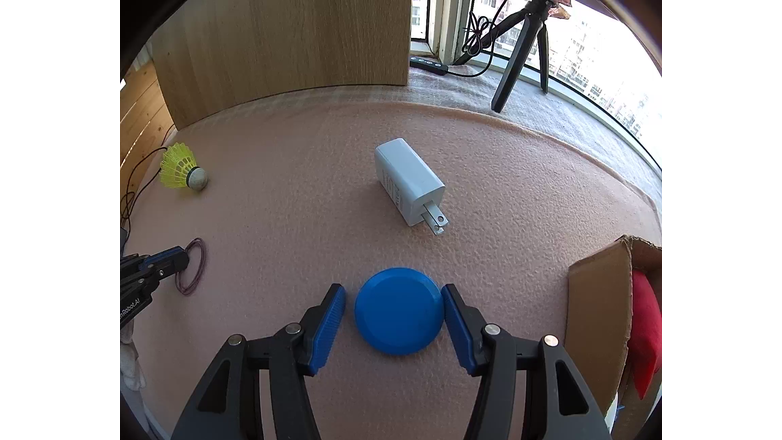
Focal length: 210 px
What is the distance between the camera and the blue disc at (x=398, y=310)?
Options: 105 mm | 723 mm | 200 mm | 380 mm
105 mm
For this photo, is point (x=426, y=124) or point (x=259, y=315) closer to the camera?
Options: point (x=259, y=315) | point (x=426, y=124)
point (x=259, y=315)
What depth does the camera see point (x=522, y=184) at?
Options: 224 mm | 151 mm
151 mm
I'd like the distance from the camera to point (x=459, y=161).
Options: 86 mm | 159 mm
159 mm
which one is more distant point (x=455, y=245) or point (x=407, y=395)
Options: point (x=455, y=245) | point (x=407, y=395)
point (x=455, y=245)
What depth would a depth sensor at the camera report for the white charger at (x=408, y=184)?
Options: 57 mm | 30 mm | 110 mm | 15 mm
110 mm
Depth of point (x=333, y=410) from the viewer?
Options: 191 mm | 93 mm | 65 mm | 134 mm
93 mm
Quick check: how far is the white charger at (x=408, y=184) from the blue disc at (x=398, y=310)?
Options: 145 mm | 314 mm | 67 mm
67 mm
